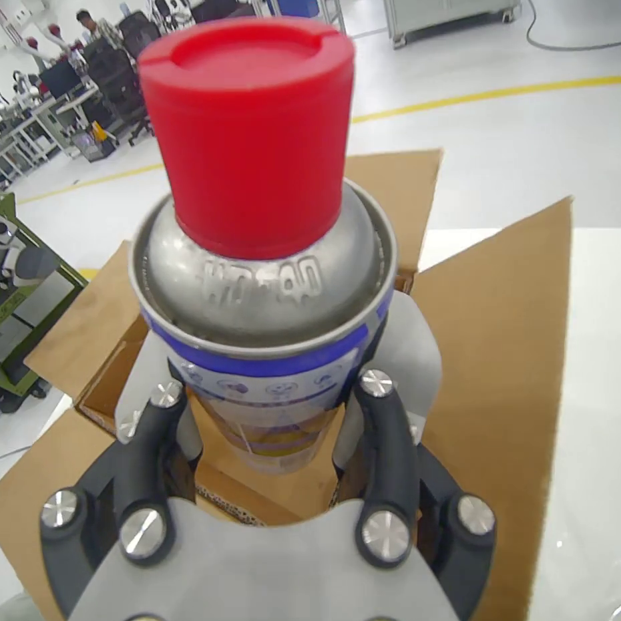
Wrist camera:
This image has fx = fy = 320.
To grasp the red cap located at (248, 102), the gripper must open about 3.1 centimetres.
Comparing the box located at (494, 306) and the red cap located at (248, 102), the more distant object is the box.
